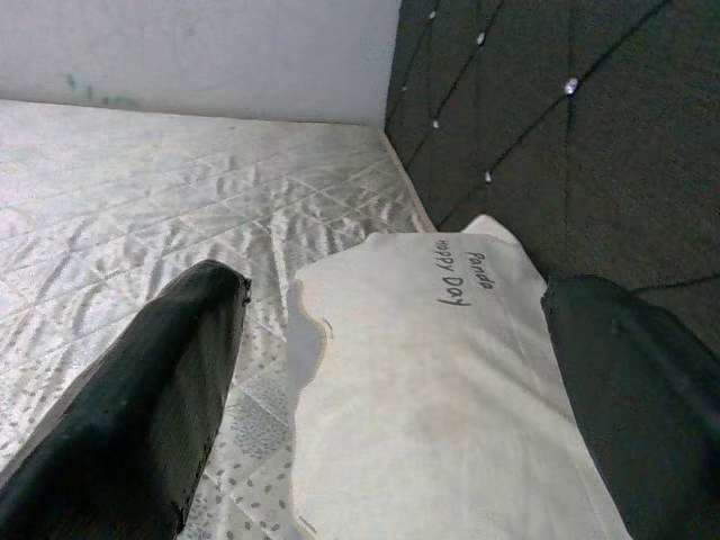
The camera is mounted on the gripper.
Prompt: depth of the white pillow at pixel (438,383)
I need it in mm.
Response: 383

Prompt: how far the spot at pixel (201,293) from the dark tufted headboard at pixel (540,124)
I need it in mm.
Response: 585

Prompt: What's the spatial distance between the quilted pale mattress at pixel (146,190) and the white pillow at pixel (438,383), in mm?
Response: 749

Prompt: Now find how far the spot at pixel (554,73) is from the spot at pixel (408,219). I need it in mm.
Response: 427

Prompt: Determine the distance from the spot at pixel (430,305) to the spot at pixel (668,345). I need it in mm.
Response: 400

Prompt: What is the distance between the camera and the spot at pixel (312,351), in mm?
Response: 476

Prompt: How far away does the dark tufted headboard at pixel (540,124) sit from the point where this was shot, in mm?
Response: 574

